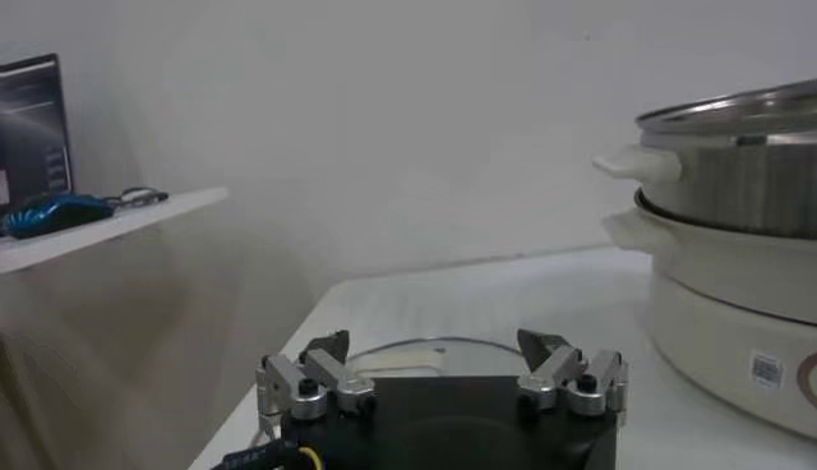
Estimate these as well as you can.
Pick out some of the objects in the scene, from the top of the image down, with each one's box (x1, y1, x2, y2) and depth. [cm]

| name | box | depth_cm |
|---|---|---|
| metal steamer pot | [594, 79, 817, 239] | 25.2 |
| blue computer mouse | [4, 194, 115, 239] | 42.1 |
| white electric cooking pot | [603, 207, 817, 326] | 26.3 |

